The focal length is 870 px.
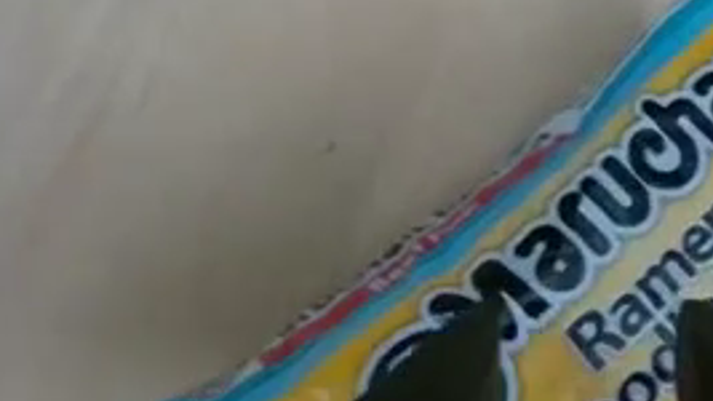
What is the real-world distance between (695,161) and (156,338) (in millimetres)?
99

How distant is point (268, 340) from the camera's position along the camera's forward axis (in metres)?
0.162

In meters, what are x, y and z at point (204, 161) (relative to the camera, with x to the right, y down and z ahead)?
(-0.026, -0.007, 0.158)

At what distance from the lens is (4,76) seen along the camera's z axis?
0.146 m

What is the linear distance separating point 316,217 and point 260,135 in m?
0.018

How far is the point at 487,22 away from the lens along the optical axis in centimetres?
17.9

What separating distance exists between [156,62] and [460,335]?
0.278 feet

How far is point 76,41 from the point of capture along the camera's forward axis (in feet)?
0.491

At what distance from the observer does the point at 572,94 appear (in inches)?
7.36

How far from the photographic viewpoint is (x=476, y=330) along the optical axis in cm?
9.4

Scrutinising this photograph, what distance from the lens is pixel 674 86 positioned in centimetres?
14.8

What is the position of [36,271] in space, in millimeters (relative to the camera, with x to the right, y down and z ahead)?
(-50, 11, 148)

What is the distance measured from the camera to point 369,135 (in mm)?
169

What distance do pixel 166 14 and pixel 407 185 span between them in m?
0.054

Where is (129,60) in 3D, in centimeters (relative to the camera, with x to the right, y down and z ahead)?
(-3.7, -2.4, 15.3)

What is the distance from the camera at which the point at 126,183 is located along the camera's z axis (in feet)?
0.501

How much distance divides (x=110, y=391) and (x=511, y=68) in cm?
9.8
